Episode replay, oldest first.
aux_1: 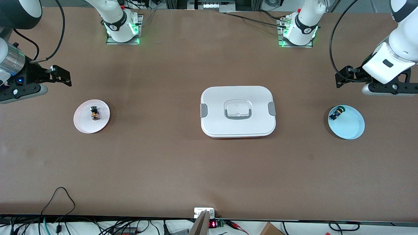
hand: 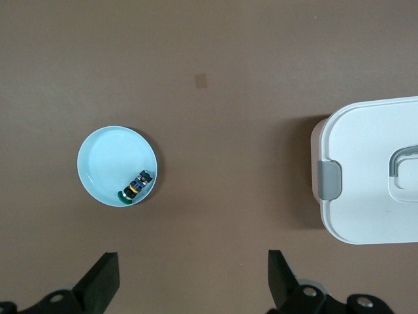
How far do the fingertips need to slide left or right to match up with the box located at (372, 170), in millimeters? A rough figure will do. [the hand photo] 267 mm right
